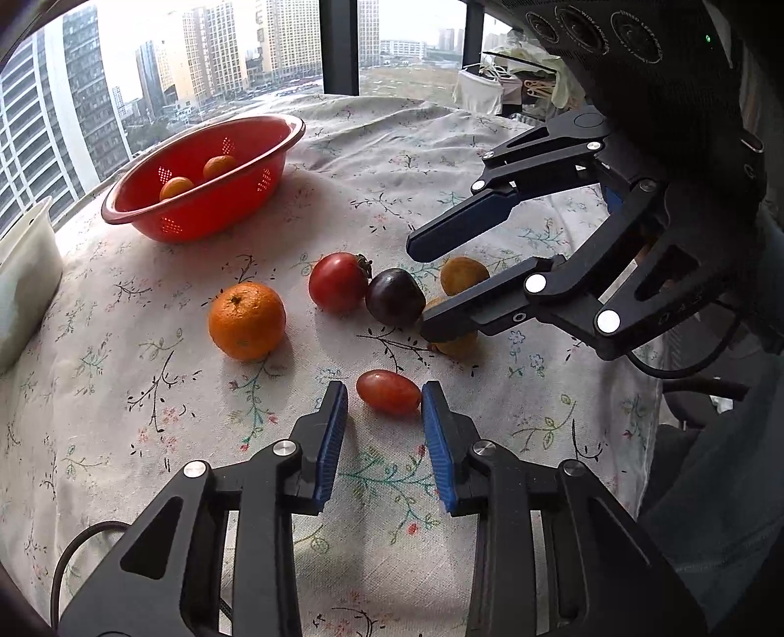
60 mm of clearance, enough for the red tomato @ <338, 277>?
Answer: Yep
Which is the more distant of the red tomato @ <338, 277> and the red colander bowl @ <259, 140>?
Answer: The red colander bowl
